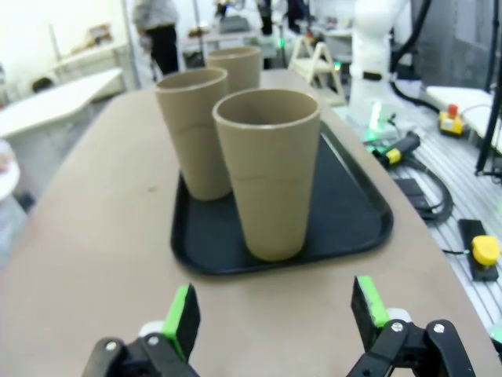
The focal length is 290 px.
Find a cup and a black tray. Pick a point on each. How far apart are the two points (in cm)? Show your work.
Cup: at (267, 127), depth ≈ 19.4 cm
Black tray: at (351, 220), depth ≈ 33.2 cm
Gap across the image ≈ 13.4 cm
Depth gap = 33.2 − 19.4 = 13.8 cm
Total distance = √(gap across the image² + depth gap²) = √(13.4² + 13.8²) = 19.2 cm
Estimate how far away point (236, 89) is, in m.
0.417
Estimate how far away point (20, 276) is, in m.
0.292
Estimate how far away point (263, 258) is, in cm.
29.8
